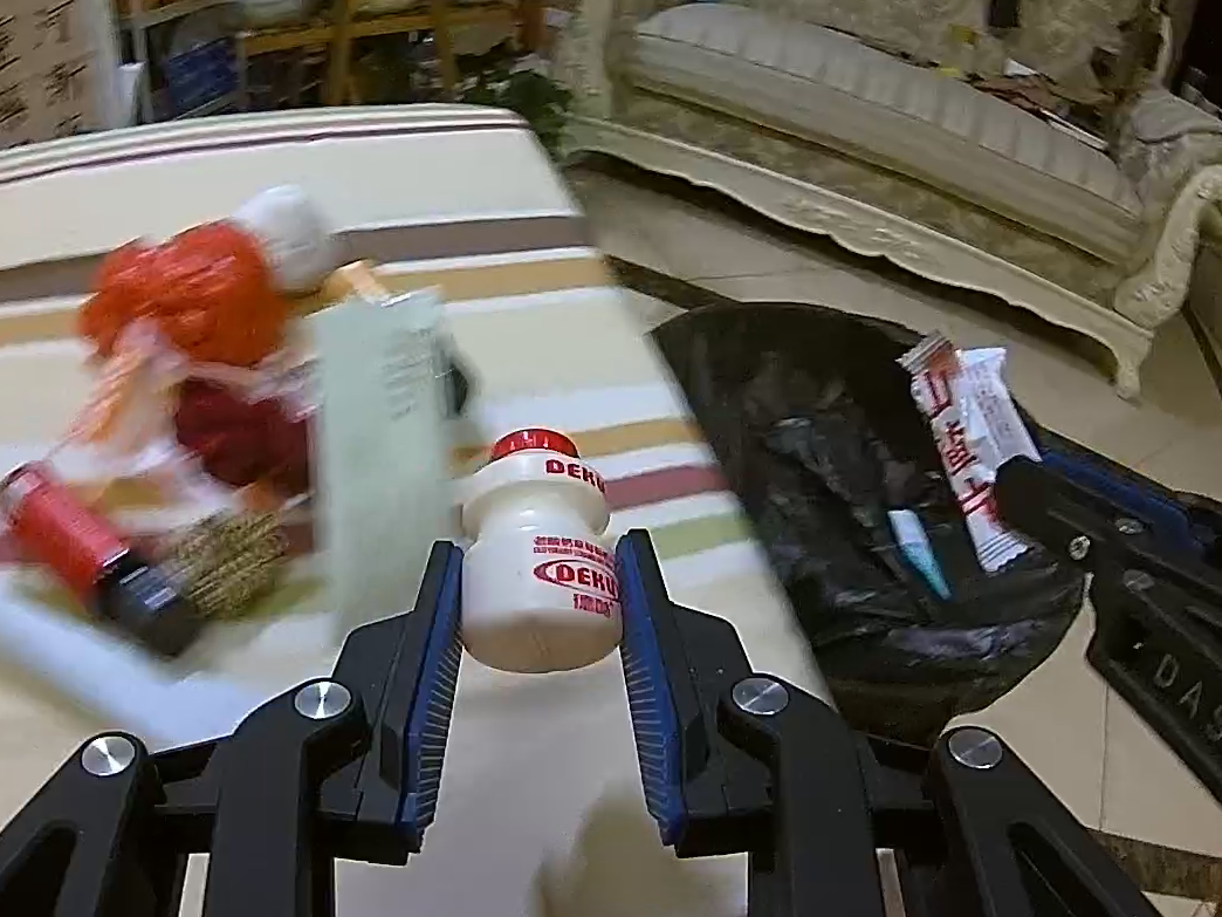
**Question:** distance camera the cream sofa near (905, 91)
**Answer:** 128.8 centimetres from the camera.

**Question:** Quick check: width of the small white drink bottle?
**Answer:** 2.4 centimetres or so.

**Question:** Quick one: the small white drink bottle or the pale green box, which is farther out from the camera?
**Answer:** The pale green box is further away.

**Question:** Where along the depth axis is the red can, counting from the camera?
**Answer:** Looks like 15.2 centimetres.

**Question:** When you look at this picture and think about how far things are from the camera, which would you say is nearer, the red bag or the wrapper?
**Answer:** the wrapper

